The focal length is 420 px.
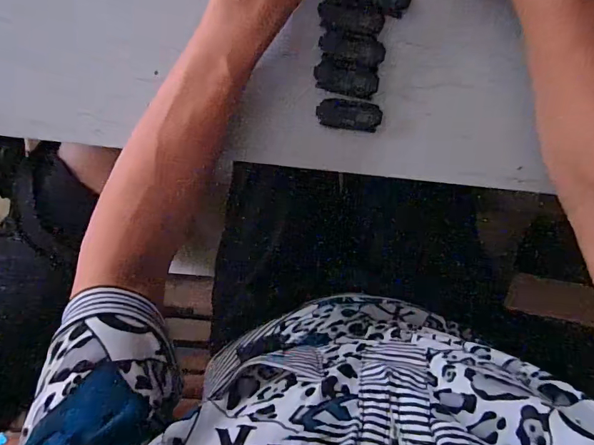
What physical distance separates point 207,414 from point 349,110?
0.787ft

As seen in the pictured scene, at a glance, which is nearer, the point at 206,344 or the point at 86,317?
the point at 86,317

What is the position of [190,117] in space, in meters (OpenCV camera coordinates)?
(-0.073, -0.072, 0.288)

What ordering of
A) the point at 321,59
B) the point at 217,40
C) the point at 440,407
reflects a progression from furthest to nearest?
the point at 321,59 > the point at 217,40 > the point at 440,407

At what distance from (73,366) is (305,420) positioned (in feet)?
0.434

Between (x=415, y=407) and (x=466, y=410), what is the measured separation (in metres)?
0.029

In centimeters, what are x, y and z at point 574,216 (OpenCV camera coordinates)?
(19.6, -0.4, 29.5)

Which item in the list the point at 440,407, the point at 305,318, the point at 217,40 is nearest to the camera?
the point at 440,407

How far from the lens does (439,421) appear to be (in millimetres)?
234

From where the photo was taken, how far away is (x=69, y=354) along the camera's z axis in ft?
0.785

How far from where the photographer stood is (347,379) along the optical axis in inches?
10.48

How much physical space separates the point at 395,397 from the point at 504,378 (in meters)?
0.067

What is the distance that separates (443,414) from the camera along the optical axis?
23.6cm

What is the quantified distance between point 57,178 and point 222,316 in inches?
9.45

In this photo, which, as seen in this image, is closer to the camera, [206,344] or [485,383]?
[485,383]

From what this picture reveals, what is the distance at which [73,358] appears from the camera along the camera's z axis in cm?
23.7

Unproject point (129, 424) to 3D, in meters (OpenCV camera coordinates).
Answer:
(-0.087, 0.105, 0.217)

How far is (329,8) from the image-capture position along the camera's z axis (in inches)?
12.72

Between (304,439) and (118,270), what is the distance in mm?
160

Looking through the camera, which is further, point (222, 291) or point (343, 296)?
point (222, 291)

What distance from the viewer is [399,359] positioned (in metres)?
0.286

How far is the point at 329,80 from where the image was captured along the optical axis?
1.088ft

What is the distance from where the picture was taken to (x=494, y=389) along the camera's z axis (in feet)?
0.790
